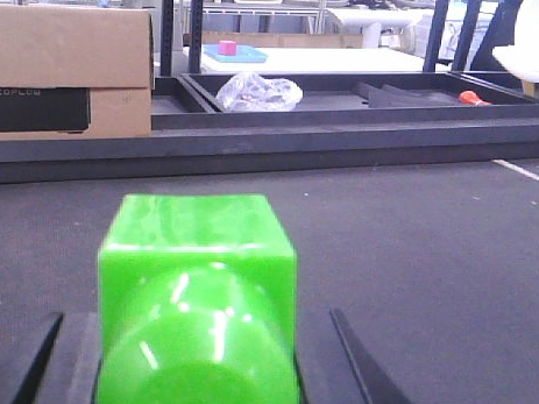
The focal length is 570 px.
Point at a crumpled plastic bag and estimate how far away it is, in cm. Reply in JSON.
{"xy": [257, 92], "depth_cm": 175.2}
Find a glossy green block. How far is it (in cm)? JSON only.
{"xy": [197, 282], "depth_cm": 9.0}
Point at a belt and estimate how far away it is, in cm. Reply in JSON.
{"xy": [432, 259], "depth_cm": 78.5}
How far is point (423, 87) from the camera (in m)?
2.105
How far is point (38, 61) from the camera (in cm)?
91.4
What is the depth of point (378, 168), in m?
1.103
